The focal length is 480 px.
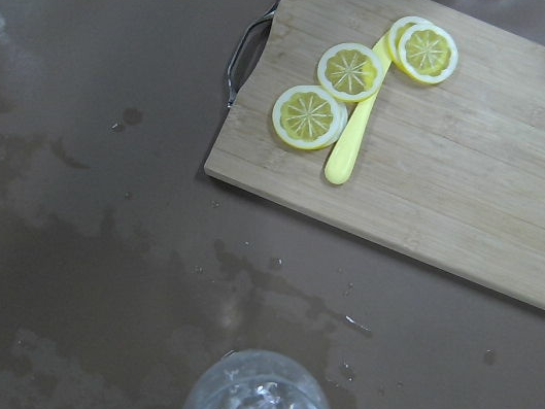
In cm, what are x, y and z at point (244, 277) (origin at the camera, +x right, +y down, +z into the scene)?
(-2.3, 6.1, 39.8)

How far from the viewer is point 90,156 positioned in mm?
417

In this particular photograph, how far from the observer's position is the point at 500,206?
1.341 feet

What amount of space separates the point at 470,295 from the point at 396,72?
209mm

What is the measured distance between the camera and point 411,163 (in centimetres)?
41.4

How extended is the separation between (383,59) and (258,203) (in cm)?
17.3

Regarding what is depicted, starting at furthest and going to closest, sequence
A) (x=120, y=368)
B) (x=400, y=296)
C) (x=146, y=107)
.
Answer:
(x=146, y=107) > (x=400, y=296) > (x=120, y=368)

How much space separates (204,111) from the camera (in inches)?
17.03

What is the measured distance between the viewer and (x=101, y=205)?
1.335ft

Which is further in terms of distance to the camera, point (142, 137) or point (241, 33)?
point (241, 33)

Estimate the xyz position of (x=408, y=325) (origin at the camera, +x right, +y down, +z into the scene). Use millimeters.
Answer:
(115, 102, 396)

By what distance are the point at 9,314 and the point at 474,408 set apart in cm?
38.2

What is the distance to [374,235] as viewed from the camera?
39.7 cm

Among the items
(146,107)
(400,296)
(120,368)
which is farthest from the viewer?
(146,107)

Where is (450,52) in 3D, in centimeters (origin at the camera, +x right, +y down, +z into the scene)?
(16.3, -14.0, 43.4)

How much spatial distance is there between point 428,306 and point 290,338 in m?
0.121

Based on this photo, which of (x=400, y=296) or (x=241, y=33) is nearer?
(x=400, y=296)

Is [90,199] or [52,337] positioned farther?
[90,199]

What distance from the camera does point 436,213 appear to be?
404mm

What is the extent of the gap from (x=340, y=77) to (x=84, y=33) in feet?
0.776

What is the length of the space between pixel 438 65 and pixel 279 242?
21.6 centimetres

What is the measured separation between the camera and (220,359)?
381 millimetres

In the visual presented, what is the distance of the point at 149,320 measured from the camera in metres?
0.386
